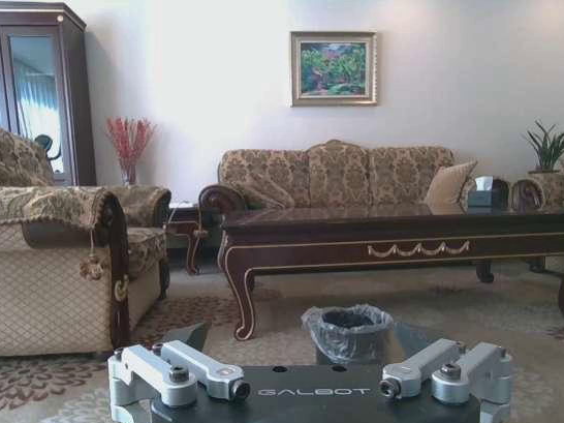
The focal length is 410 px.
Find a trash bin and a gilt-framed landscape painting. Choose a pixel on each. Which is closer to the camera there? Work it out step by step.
Trash bin: pixel (350, 335), depth ≈ 109.7 cm
Gilt-framed landscape painting: pixel (334, 63), depth ≈ 371.9 cm
Depths: 109.7 < 371.9
Closer: trash bin
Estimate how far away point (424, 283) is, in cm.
262.1
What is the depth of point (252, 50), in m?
3.66
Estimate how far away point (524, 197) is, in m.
2.90
